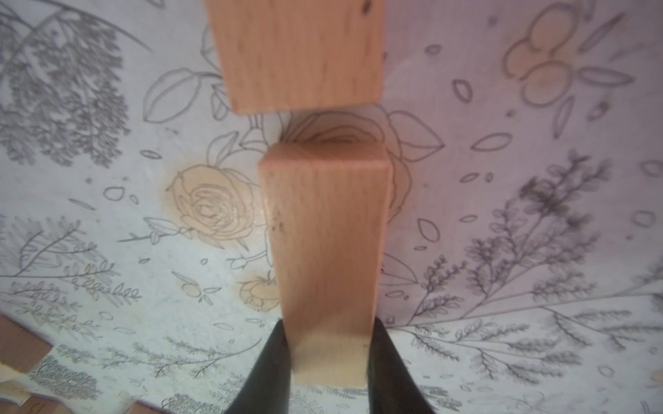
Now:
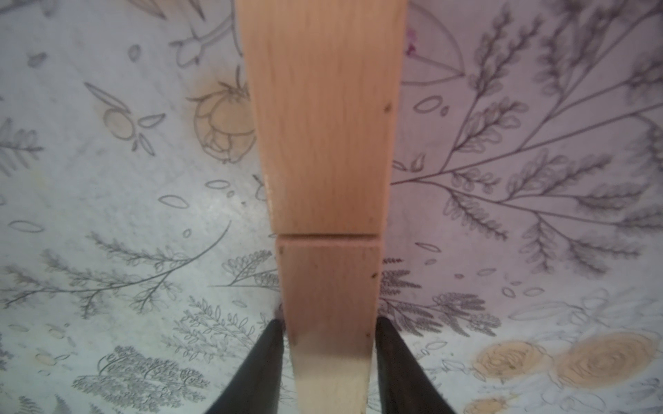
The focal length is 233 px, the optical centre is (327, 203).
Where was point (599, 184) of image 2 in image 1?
[523, 338]
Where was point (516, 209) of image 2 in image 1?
[463, 346]
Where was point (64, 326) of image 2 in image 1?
[141, 380]
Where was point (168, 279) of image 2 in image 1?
[216, 363]
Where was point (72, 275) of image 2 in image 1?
[150, 355]
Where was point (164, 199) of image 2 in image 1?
[217, 325]
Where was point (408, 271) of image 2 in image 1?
hidden
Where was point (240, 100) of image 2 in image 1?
[269, 284]
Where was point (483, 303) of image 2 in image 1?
[446, 392]
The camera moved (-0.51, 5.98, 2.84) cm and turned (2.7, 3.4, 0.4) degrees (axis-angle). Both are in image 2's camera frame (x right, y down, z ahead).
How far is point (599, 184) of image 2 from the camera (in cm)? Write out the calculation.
Match in image 1: (523, 338)
Lens distortion: small, but non-square pixels can throw off triangulation
Estimated depth ≈ 6.7 cm
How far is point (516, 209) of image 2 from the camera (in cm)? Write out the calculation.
Match in image 1: (463, 346)
Lens distortion: small, but non-square pixels can throw off triangulation
Estimated depth ≈ 7.1 cm
